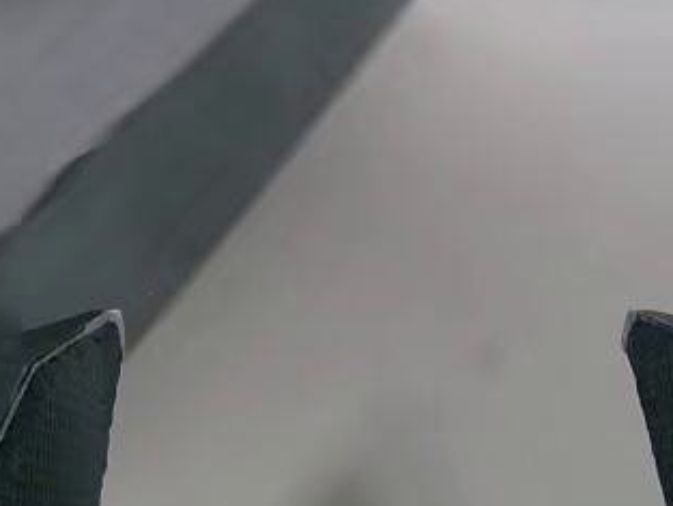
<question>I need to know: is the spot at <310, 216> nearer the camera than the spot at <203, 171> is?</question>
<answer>no</answer>
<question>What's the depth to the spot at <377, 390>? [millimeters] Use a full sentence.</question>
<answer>The distance between the lens and the spot at <377, 390> is 143mm.</answer>
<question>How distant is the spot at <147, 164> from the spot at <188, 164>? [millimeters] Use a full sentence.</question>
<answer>The spot at <188, 164> and the spot at <147, 164> are 8mm apart.</answer>
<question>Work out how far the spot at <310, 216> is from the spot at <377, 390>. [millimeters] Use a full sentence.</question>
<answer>The spot at <310, 216> and the spot at <377, 390> are 43mm apart.</answer>
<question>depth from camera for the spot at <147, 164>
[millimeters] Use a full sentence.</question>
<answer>Along the camera's viewing axis, the spot at <147, 164> is 139mm out.</answer>
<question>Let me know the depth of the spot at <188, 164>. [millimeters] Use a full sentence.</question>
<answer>The z-distance from the camera to the spot at <188, 164> is 145mm.</answer>
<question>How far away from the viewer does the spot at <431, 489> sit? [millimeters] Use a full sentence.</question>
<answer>Seen from the camera, the spot at <431, 489> lies at a depth of 131mm.</answer>
